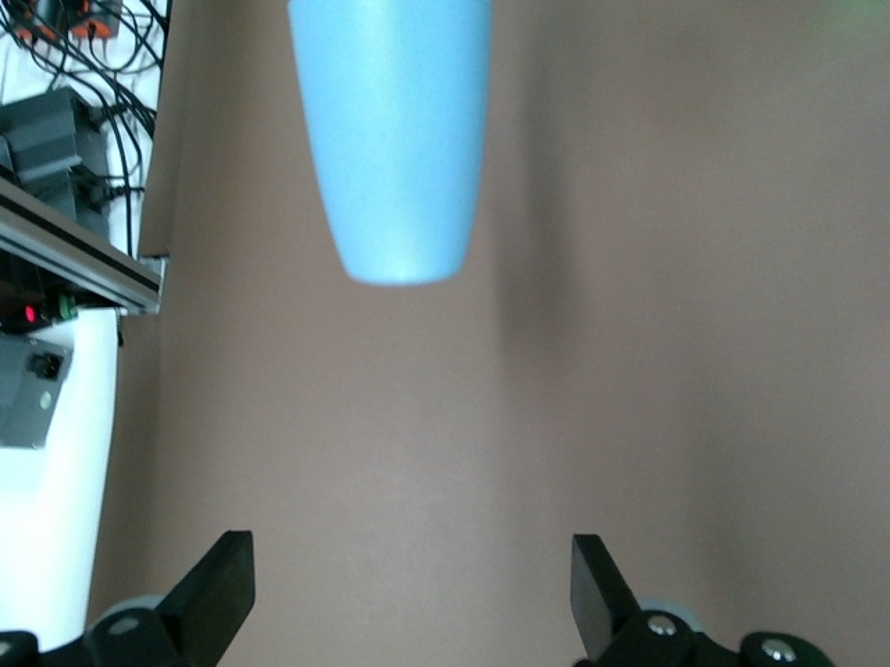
**Question:** Is the light blue cup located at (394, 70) inside 8.5 centimetres of the manipulator's finger tips?
**Answer:** no

